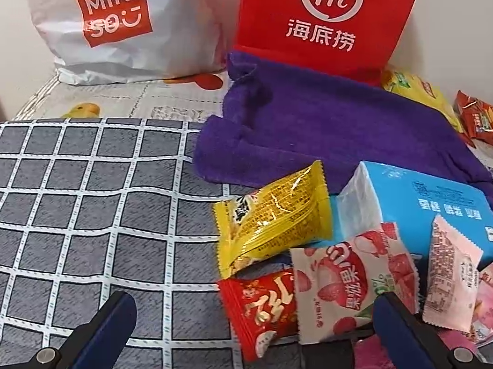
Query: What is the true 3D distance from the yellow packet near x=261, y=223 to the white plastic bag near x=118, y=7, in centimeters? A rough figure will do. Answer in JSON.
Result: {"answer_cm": 31}
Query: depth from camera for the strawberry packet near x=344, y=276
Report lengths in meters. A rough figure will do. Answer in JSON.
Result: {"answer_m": 0.16}
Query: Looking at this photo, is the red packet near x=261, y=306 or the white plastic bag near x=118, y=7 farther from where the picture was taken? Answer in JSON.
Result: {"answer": "white plastic bag"}
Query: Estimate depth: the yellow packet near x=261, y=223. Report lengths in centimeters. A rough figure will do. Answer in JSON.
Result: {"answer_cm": 18}
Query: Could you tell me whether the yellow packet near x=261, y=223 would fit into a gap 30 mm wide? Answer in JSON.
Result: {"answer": false}
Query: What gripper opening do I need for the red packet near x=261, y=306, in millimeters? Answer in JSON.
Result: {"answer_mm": 41}
